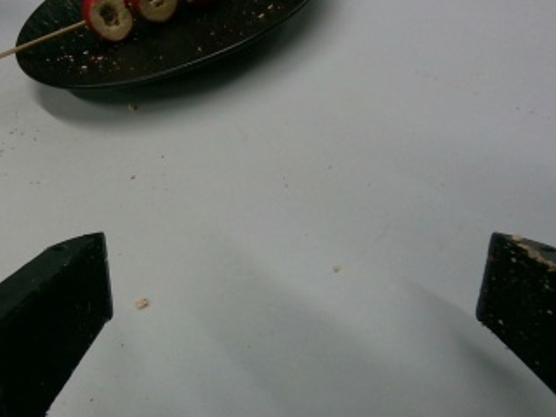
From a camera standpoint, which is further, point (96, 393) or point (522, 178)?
point (522, 178)

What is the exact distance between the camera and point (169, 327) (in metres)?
0.123

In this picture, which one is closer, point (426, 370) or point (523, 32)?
point (426, 370)

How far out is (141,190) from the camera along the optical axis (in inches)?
6.47

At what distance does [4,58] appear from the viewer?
273 millimetres

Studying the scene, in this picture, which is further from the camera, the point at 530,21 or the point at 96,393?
the point at 530,21

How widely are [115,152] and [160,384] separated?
0.385 feet

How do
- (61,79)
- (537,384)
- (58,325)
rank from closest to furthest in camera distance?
(58,325) < (537,384) < (61,79)

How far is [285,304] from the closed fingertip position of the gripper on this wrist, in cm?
2.5

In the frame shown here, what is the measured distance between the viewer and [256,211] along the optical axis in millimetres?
147

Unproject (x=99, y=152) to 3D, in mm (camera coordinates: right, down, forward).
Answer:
(-90, -29, 186)

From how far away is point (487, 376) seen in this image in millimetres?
101

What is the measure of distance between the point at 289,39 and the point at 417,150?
0.111m

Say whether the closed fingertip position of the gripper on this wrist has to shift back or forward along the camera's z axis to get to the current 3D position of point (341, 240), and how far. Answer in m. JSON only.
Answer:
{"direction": "forward", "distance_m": 0.020}

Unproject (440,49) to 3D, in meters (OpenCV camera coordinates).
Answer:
(0.079, -0.077, 0.187)

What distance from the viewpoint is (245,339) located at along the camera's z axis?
117mm

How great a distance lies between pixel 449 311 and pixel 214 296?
0.073m

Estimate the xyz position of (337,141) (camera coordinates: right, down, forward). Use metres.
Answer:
(0.025, -0.028, 0.162)

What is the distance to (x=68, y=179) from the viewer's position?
17.7 cm

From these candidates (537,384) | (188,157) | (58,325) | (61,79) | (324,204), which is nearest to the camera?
(58,325)

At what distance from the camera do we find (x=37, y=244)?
156 mm

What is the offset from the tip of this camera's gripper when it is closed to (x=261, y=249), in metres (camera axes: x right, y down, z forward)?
(-0.009, 0.006, 0.024)

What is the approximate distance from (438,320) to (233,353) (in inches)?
2.42

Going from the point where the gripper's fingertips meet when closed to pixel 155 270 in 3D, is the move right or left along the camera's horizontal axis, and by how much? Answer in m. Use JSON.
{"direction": "left", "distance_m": 0.048}

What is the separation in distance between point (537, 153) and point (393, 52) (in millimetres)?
85

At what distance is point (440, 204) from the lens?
135mm

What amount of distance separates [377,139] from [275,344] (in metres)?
0.092
